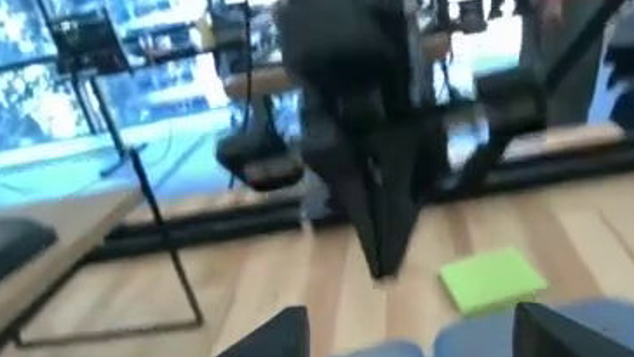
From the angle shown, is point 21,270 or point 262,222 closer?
point 21,270

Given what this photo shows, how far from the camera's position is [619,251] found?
1.606 feet

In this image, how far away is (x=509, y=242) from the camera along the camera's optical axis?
550mm

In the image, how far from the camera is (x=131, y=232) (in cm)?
77.1

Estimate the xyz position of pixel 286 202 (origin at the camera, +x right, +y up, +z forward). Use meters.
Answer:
(-0.038, -0.033, 0.743)

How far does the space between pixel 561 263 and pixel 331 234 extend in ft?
0.880

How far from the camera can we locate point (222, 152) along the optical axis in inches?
13.29

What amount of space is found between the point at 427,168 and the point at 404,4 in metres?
0.086

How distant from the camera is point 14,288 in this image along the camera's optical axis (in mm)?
353

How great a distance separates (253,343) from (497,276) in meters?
0.443

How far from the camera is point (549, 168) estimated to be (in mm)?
657

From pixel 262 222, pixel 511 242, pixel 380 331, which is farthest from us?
pixel 262 222

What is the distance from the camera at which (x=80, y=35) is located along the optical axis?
4014mm

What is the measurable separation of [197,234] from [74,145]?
388.2 centimetres

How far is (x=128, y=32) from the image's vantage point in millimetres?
3967

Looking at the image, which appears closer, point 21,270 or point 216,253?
point 21,270

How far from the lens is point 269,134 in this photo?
335 millimetres

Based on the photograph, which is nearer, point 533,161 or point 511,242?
point 511,242

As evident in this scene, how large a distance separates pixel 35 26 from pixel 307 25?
4.312 metres

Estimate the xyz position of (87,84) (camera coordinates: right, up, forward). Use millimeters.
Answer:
(-1579, 641, 4101)

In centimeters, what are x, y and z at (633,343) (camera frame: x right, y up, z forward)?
(21.0, -10.9, 35.1)

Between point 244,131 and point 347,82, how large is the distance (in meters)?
0.073

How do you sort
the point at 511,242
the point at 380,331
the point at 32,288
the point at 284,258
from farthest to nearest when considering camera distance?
the point at 284,258 → the point at 511,242 → the point at 380,331 → the point at 32,288
